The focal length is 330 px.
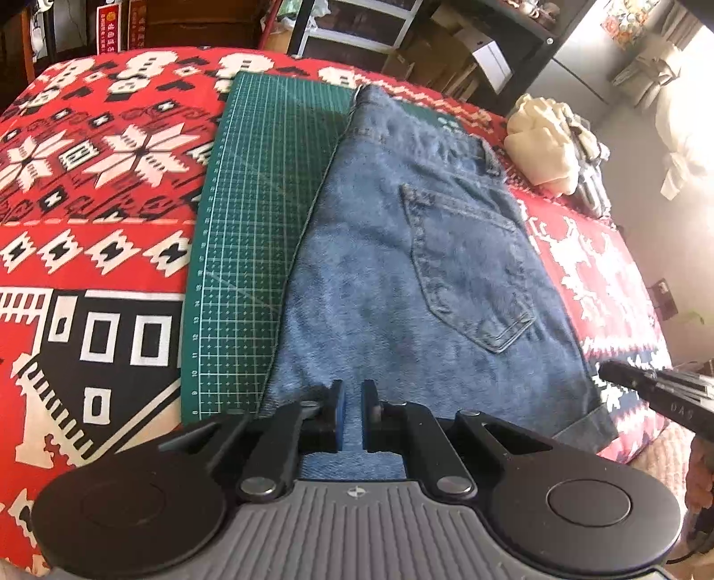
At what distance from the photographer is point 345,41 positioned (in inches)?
45.50

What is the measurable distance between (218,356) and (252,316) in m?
0.031

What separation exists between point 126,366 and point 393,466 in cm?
15.2

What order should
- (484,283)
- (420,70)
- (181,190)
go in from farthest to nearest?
(420,70), (484,283), (181,190)

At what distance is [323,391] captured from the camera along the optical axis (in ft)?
0.544

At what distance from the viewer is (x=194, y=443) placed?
0.077 m

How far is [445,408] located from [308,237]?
13.1 cm

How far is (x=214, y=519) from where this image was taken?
4.6cm

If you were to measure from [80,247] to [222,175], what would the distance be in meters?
0.119

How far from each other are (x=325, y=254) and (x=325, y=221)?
0.074 ft

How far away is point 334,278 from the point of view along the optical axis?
194mm

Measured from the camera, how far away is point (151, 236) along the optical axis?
18.3 centimetres

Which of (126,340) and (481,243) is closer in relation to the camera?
(126,340)

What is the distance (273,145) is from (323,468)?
247mm

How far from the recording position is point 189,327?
167 millimetres

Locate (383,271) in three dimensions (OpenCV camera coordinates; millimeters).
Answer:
(17, -25, 212)

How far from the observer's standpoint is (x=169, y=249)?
18.3cm

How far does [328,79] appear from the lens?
1.147 ft

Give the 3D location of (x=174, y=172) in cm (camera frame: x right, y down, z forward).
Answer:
(-13.9, -10.5, 20.9)

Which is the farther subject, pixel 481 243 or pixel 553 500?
pixel 481 243

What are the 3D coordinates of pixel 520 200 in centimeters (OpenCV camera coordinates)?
(20.0, -13.6, 35.6)

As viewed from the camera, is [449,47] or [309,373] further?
[449,47]

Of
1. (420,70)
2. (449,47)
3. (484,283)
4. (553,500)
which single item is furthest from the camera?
(420,70)
